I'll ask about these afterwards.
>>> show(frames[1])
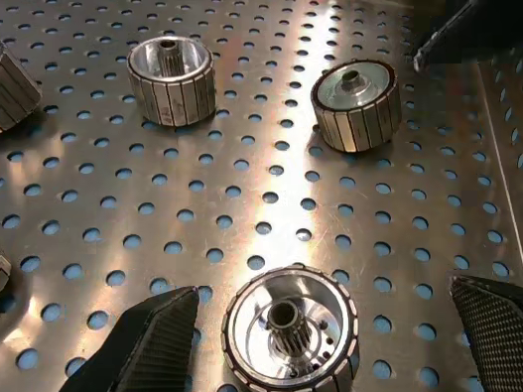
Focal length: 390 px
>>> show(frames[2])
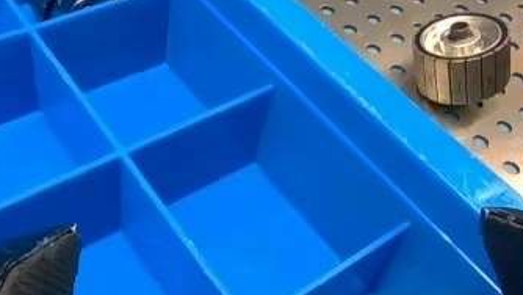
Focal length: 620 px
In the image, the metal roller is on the right.
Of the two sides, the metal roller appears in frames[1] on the left.
